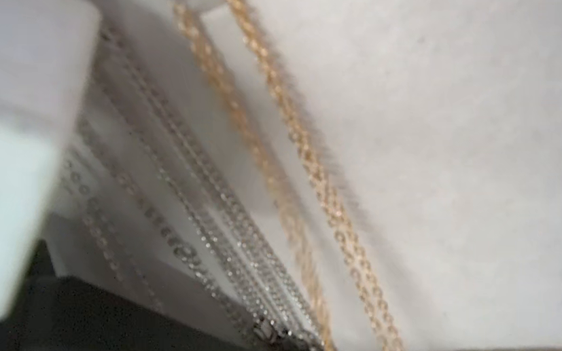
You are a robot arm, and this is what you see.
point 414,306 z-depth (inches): 4.4
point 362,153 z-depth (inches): 3.3
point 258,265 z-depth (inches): 4.8
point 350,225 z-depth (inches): 3.9
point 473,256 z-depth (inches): 3.6
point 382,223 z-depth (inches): 3.8
